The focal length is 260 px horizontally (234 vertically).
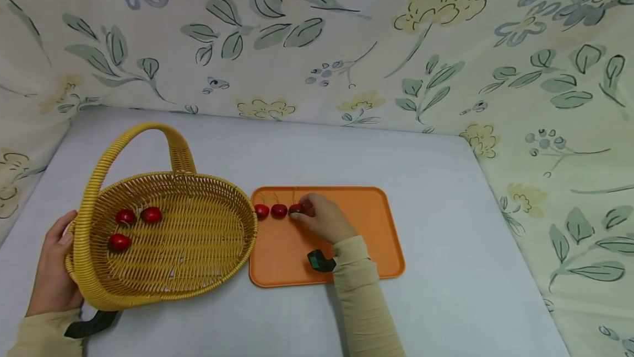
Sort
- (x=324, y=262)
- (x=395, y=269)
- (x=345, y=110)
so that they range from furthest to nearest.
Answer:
(x=345, y=110), (x=395, y=269), (x=324, y=262)

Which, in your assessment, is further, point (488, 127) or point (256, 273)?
point (488, 127)

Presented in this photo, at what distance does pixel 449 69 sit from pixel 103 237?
73.6 centimetres

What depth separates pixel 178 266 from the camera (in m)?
0.439

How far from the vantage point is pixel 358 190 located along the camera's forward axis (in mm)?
587

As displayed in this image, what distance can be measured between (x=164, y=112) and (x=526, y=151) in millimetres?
859

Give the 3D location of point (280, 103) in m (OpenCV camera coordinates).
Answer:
(-0.084, -0.190, 0.584)

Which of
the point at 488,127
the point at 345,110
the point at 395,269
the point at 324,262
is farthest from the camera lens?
the point at 488,127

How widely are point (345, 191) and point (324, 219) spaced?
150mm

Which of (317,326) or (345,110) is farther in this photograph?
(345,110)

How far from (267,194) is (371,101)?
340 millimetres

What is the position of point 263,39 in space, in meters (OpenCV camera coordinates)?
(-0.086, -0.249, 0.413)

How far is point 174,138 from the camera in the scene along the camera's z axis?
37.3 centimetres

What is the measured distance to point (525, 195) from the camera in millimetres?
584

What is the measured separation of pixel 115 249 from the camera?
42.1cm

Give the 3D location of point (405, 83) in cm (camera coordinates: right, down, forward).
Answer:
(18.9, -22.7, 55.8)

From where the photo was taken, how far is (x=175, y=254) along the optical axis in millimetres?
447

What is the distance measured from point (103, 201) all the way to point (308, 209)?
1.158 ft

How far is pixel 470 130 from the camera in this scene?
0.763 meters

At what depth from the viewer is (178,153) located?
0.408 meters

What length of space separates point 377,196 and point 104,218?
521mm

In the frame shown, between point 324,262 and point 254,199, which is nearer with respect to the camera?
point 324,262

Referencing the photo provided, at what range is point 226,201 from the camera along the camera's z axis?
502 mm
